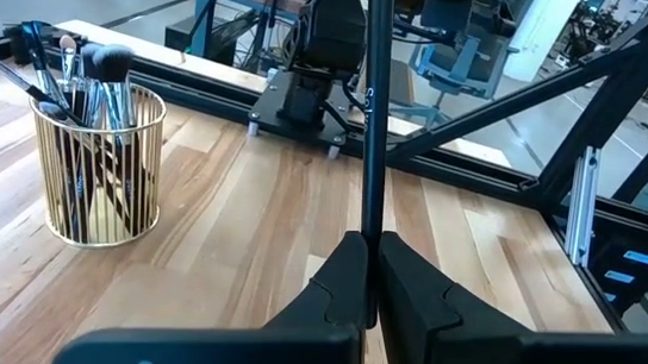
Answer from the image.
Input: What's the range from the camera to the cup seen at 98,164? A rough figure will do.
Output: about 267mm
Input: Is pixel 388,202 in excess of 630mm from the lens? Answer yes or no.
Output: no
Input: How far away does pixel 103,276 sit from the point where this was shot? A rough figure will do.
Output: about 278mm
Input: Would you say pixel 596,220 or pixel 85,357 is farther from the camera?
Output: pixel 596,220
